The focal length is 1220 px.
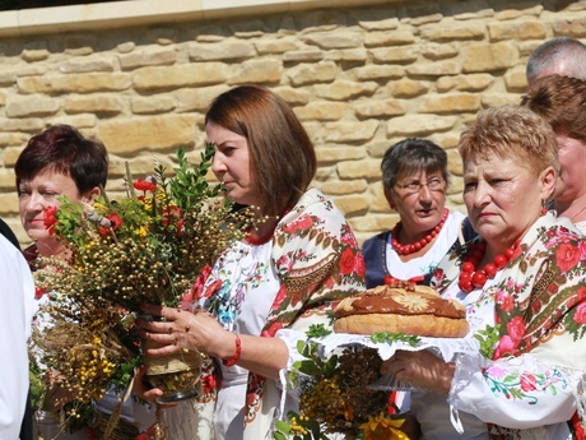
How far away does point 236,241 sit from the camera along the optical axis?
395 cm

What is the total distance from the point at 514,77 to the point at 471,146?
554cm

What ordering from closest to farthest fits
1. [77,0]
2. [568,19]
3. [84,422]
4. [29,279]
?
[29,279], [84,422], [568,19], [77,0]

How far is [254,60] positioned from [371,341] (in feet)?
21.0

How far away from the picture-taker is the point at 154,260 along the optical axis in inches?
141

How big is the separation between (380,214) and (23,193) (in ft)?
15.8

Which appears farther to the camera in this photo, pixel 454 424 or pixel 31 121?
pixel 31 121

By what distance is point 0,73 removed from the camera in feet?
32.2

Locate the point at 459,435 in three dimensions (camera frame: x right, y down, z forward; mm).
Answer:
(477, 618, 3509)

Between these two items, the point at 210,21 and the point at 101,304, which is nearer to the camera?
the point at 101,304

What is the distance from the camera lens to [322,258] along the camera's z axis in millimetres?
4061

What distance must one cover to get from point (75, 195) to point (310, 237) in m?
1.04

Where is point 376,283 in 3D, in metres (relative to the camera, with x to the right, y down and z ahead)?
(0.46, 0.35, 6.70)

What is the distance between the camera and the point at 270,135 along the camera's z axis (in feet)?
13.9

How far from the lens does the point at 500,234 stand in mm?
3618

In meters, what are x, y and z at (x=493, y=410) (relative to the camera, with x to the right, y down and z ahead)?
(0.54, 0.51, 3.26)

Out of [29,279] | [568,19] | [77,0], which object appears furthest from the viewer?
[77,0]

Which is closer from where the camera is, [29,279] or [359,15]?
[29,279]

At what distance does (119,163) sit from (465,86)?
2.77 m

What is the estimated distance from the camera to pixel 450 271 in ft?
12.9

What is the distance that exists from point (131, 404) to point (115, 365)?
42 centimetres

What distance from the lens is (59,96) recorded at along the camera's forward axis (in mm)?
9771

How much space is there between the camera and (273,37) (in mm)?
9458
